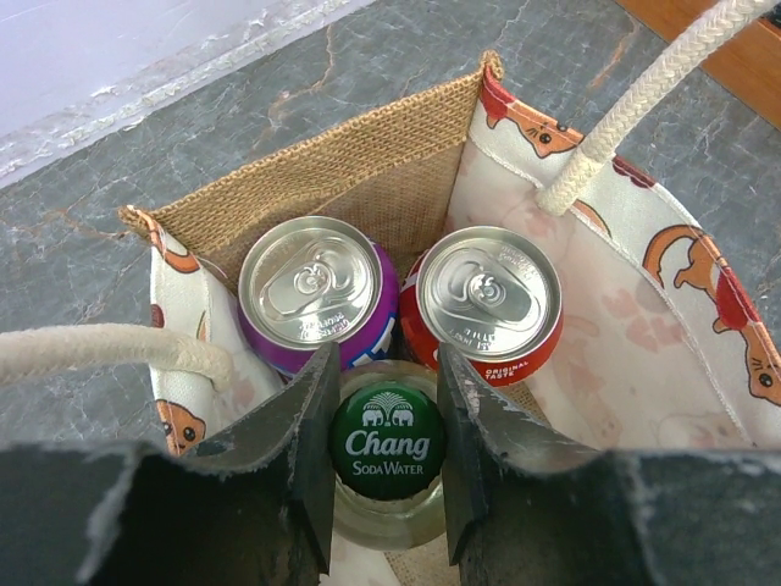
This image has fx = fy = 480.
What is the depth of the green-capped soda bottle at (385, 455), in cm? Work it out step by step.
True size ≈ 2.5 cm
Edges: (331, 455), (443, 455)
Size in pixels = 443 − 331 = 112 px
Depth = focal length × true size / size in pixels = 480 × 2.5 / 112 = 10.7 cm
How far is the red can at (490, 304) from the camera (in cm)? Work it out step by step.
True size ≈ 5.8 cm
Edges: (405, 281), (560, 324)
Size in pixels = √((560 − 405)² + (324 − 281)²) = 161 px
Depth = focal length × true size / size in pixels = 480 × 5.8 / 161 = 17.3 cm
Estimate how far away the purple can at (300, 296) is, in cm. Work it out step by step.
True size ≈ 5.9 cm
Edges: (239, 296), (397, 296)
Size in pixels = 397 − 239 = 158 px
Depth = focal length × true size / size in pixels = 480 × 5.9 / 158 = 17.9 cm
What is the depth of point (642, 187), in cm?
15.7
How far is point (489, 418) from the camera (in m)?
0.089
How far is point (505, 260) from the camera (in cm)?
17.8
